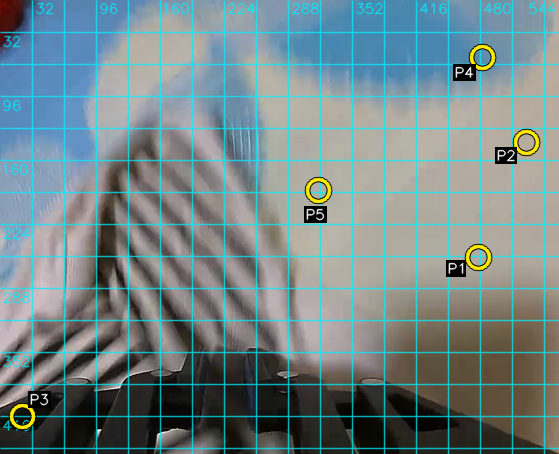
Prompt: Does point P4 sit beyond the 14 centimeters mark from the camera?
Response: Yes.

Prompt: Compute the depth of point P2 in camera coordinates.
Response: 18.8 centimeters.

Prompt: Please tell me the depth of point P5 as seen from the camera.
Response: 21.2 centimeters.

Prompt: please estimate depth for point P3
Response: 6.2 centimeters.

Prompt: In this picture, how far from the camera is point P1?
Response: 17.5 centimeters.

